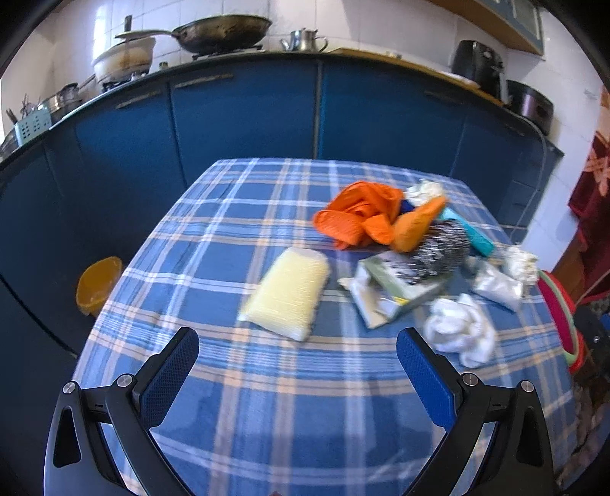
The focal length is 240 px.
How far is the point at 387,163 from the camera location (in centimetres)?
61.5

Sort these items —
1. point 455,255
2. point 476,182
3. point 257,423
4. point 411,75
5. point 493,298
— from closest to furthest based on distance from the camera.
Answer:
point 257,423 → point 455,255 → point 493,298 → point 411,75 → point 476,182

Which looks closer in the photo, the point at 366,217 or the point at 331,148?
the point at 366,217

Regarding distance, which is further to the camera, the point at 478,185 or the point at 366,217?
the point at 478,185

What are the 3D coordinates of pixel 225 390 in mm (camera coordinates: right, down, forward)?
(-53, 91, 142)

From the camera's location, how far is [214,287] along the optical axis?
0.21 metres

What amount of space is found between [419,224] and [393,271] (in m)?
0.05

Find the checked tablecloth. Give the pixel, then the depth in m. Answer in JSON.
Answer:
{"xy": [290, 412], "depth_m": 0.134}

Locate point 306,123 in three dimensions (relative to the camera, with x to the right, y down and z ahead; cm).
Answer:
(1.7, -34.9, 52.8)

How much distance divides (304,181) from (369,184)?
7.06 inches

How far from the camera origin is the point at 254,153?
1.875 feet

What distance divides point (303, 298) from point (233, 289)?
2.74 inches

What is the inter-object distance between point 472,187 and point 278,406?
926 millimetres

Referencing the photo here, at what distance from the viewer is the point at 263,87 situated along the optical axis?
451 millimetres

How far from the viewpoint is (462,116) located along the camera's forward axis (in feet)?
1.60

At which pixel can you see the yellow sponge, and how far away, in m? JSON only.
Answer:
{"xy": [288, 292], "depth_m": 0.182}

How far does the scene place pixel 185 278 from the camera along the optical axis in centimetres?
21.4

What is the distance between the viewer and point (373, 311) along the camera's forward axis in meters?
0.18

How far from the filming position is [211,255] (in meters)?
0.24
